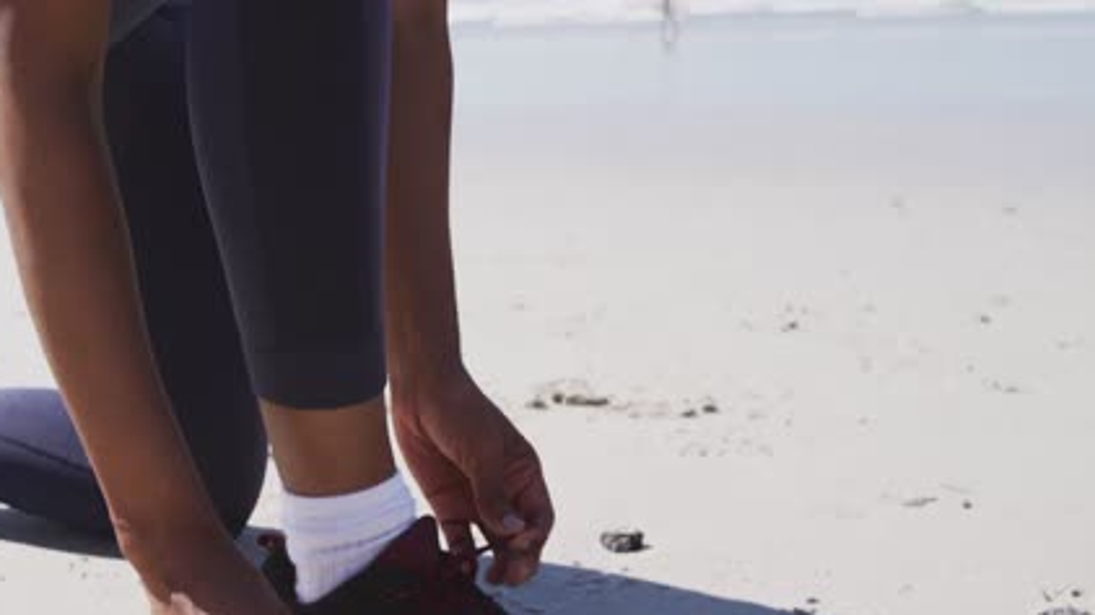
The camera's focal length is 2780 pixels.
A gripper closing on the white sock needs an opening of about 0.08 m.
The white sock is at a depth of 1.94 m.
